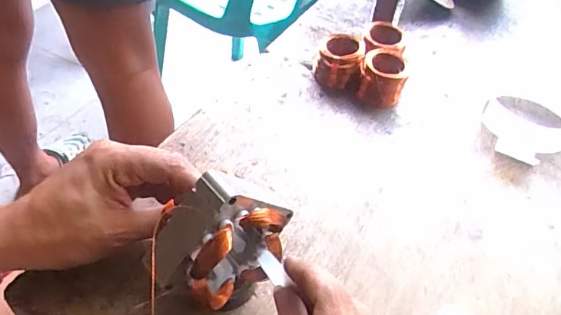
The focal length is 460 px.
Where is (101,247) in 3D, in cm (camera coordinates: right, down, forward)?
(-11.4, 5.7, 29.3)

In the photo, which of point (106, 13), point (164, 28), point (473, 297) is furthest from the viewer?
point (164, 28)

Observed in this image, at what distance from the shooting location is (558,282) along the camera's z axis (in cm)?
36.1

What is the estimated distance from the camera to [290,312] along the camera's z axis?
270mm

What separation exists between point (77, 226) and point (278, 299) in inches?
5.16

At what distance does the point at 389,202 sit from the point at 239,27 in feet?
2.556

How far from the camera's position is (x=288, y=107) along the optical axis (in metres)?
0.487

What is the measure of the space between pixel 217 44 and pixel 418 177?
0.913m

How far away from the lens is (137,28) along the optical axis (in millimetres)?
708

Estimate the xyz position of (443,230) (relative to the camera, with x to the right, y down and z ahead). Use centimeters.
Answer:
(13.7, 6.2, 38.6)

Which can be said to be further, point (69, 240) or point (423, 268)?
point (423, 268)

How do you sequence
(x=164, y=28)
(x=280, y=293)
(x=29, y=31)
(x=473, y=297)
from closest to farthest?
(x=280, y=293) < (x=473, y=297) < (x=29, y=31) < (x=164, y=28)

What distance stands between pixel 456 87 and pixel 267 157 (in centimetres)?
24.7

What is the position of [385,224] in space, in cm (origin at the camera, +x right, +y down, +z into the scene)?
(8.8, 5.6, 38.6)

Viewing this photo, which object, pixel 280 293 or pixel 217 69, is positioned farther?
pixel 217 69

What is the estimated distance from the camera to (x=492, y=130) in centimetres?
48.4

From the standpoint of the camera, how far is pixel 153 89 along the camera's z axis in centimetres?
79.8

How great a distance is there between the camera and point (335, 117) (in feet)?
1.577

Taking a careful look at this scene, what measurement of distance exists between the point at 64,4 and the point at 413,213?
0.584m

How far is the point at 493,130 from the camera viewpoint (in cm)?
48.6

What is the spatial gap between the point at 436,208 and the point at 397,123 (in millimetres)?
110

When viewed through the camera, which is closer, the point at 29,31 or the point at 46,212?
the point at 46,212

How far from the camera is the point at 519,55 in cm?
60.1
